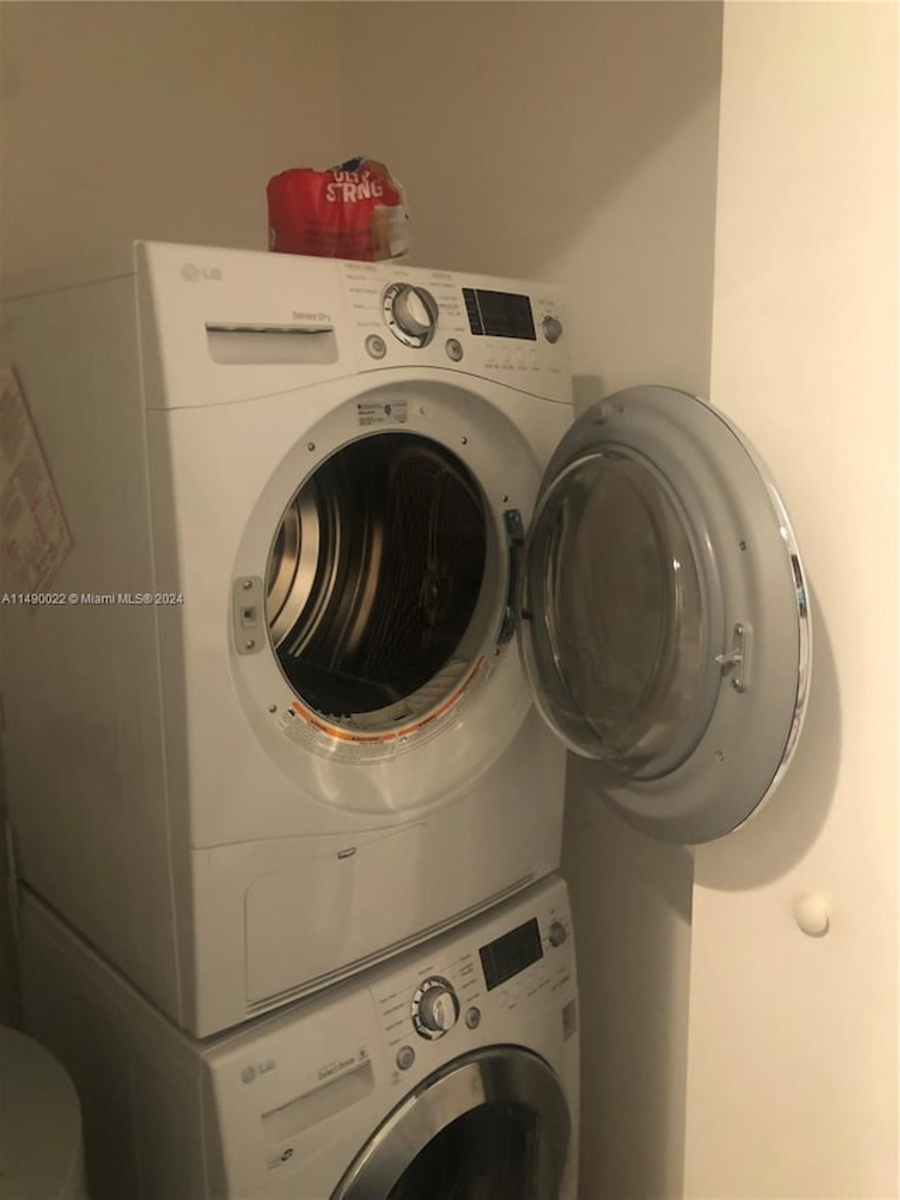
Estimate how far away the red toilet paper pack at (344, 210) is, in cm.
108.5
